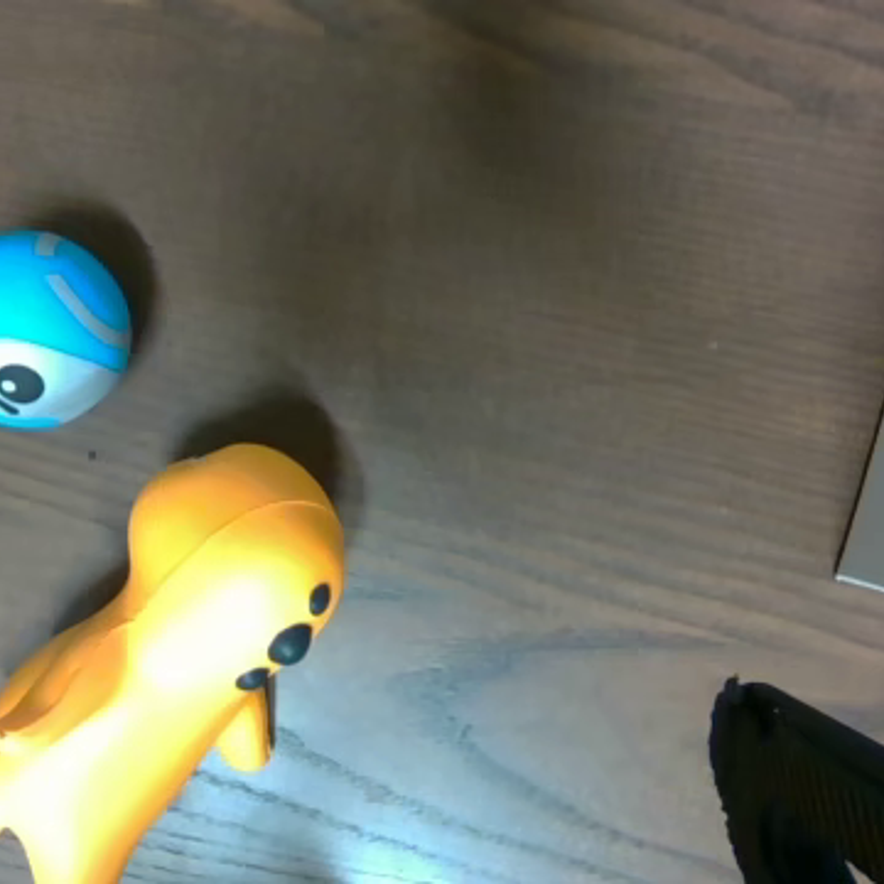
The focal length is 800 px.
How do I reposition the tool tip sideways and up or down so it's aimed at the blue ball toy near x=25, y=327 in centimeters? 8.2 cm to the left, 0.5 cm up
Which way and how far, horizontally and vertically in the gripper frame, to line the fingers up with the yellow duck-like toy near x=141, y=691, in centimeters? 4.9 cm to the left, 7.8 cm down
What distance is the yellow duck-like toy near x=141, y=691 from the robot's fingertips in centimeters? 12.8 cm
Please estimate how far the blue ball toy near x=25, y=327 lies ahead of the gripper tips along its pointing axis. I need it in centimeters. 13.7 cm
